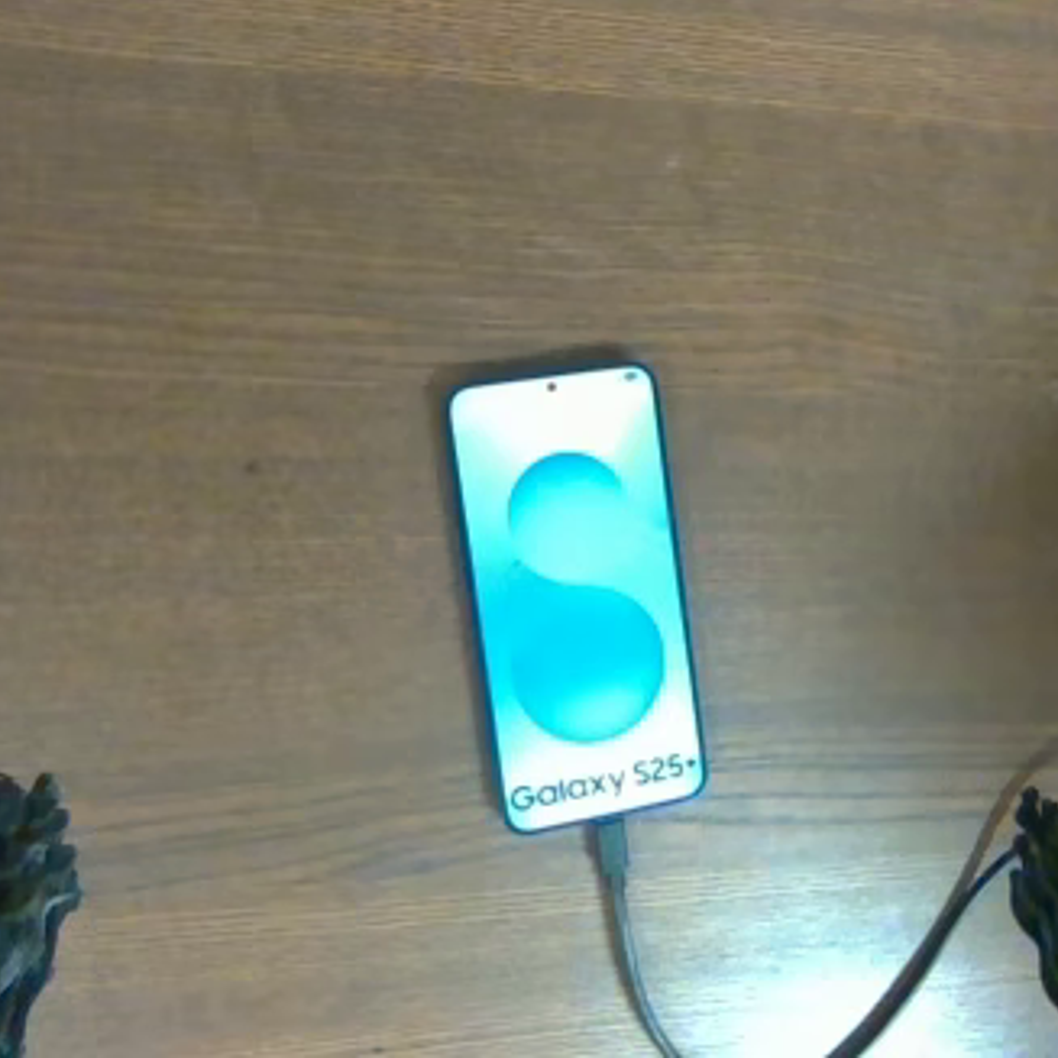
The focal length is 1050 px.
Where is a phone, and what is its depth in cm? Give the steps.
Location: (551, 431)
Opposite edges: (548, 373), (607, 816)
Size in pixels = √((607 − 548)² + (816 − 373)²) = 447 px
Actual size ≈ 15.7 cm
Distance = focal length × actual size / size in pixels = 1050 × 15.7 / 447 = 36.9 cm
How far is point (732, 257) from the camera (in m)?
0.387
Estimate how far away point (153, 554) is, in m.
0.343
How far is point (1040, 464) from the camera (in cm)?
42.0
